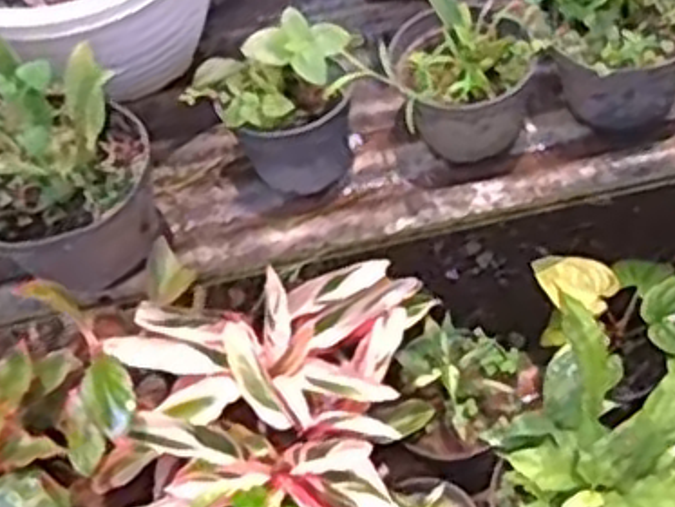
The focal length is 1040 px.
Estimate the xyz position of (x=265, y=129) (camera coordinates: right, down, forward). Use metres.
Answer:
(-0.064, -0.120, 1.052)

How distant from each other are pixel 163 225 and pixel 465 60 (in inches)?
14.10

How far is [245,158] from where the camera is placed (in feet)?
3.872

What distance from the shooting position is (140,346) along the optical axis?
1140 mm

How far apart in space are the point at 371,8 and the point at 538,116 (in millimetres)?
245

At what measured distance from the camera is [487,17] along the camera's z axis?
1103mm

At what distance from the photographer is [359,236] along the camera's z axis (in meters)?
1.112

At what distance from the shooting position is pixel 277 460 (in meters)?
1.130

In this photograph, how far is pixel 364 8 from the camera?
1.267 m

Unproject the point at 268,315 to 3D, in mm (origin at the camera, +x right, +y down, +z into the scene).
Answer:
(-68, 69, 1164)

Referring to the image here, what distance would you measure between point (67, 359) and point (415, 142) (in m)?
0.423

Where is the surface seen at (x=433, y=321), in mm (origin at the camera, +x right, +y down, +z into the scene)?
(112, 77, 1171)

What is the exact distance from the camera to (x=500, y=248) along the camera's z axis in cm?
190.0

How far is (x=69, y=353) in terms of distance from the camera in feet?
3.706

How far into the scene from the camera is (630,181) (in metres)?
1.103
